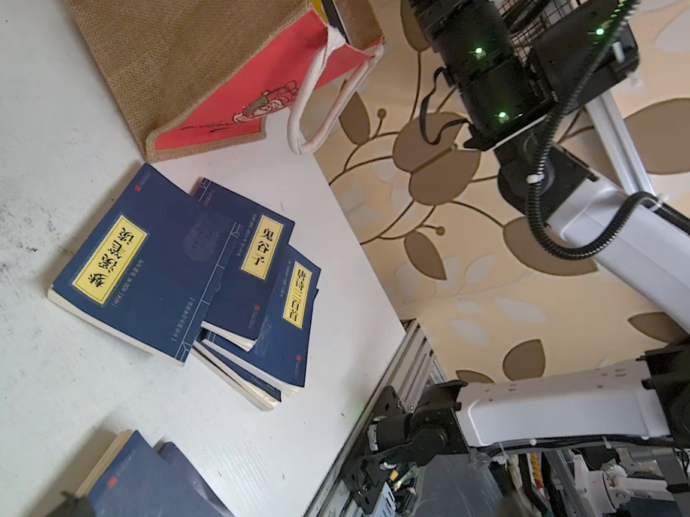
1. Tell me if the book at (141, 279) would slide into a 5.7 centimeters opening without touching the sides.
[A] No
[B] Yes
[A]
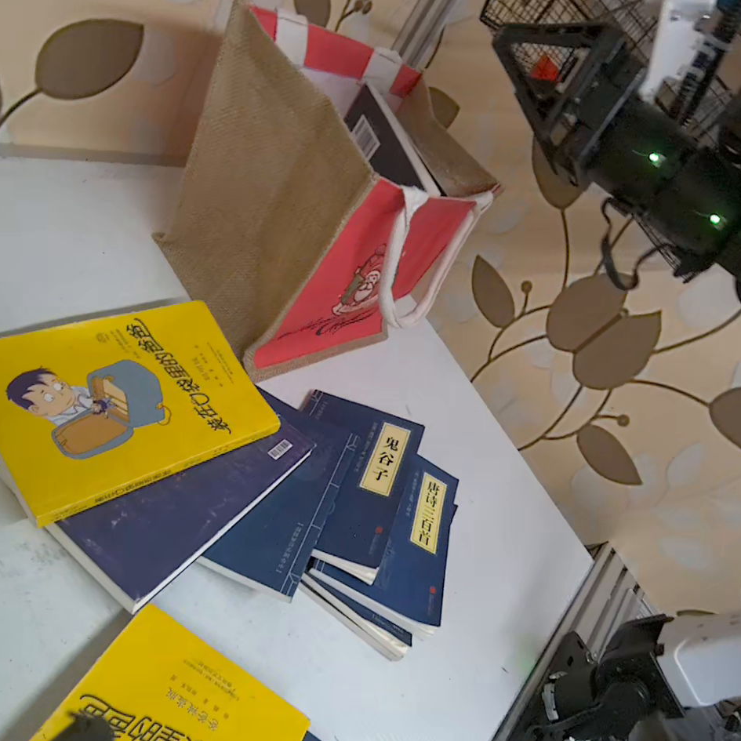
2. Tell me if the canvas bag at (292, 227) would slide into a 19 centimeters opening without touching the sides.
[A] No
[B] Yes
[A]
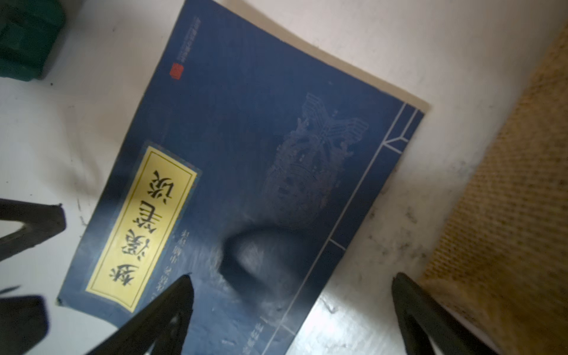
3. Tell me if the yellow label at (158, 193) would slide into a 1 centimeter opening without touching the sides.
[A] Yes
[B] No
[B]
